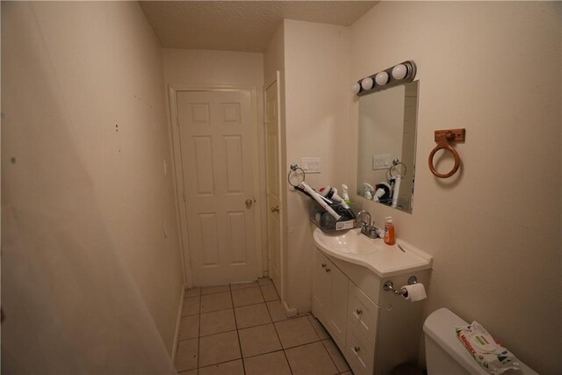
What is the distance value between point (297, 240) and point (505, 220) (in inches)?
53.6

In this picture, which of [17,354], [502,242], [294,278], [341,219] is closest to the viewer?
[17,354]

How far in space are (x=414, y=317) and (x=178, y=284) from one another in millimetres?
1985

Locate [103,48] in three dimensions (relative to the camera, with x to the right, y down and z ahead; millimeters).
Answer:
(-725, -566, 1015)

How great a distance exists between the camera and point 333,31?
6.21ft

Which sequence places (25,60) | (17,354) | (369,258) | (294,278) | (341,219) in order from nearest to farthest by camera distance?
(17,354) < (25,60) < (369,258) < (341,219) < (294,278)

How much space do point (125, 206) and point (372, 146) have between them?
62.2 inches

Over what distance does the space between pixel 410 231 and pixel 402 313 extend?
1.52 feet

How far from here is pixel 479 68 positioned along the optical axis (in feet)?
3.47

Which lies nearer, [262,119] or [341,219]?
[341,219]

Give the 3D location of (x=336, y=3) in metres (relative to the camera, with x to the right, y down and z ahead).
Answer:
(0.36, -1.19, 1.60)

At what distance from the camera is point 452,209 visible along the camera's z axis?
1.22m

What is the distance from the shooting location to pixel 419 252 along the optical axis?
4.66 feet

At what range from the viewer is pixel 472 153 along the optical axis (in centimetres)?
111

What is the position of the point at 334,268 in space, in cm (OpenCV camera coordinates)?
(37, 57, 175)

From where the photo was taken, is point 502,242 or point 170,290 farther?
point 170,290

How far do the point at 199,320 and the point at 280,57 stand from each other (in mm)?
2301

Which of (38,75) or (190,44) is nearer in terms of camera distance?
(38,75)

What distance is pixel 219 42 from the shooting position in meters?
2.17

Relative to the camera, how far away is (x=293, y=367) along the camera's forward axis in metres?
1.71

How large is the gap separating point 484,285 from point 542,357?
0.28 m

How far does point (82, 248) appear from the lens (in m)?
0.58

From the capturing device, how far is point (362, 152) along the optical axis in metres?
1.91
